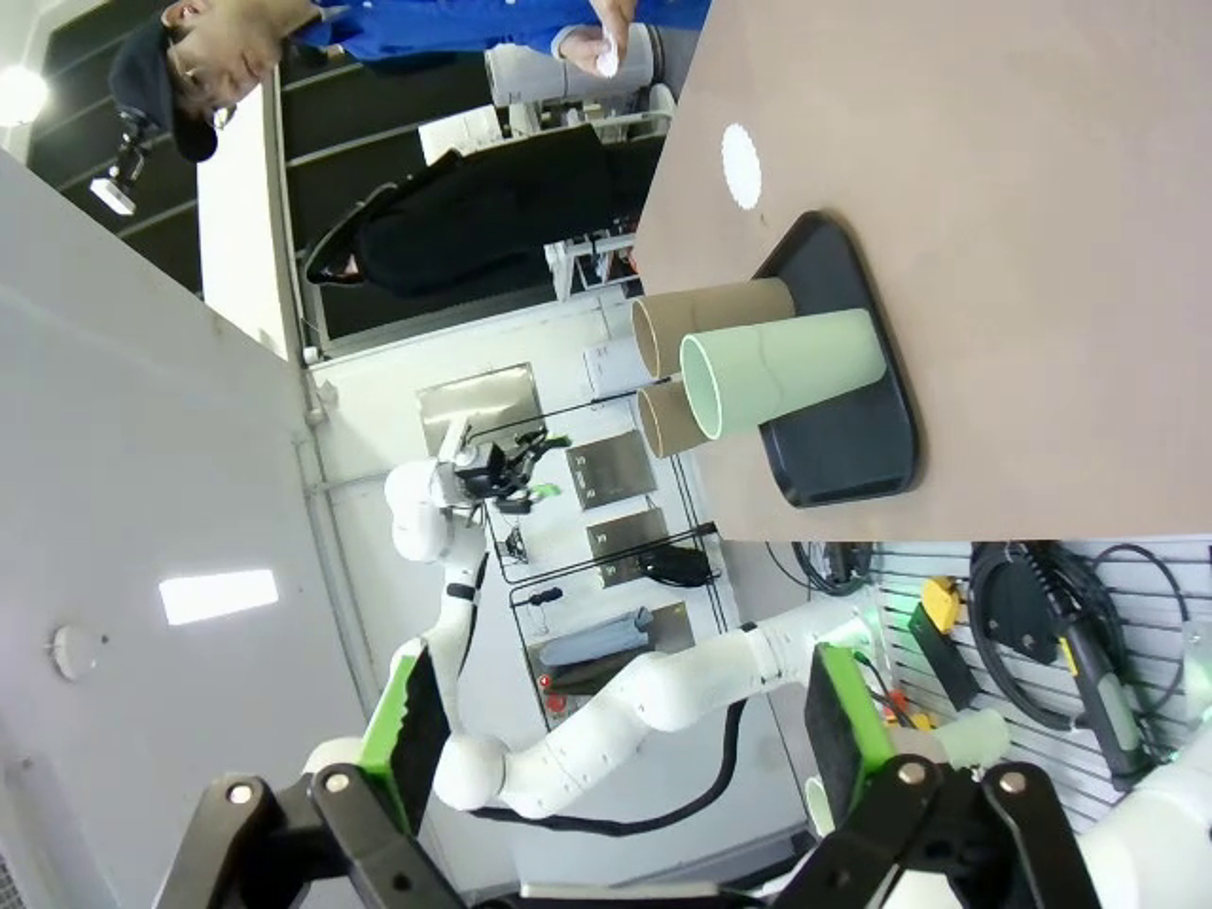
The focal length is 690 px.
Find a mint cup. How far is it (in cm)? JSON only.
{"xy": [750, 374], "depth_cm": 50.9}
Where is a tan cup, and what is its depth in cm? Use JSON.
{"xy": [663, 320], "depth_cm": 65.1}
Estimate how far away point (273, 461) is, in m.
3.41
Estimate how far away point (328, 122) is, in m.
4.27
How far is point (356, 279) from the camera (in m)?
2.52
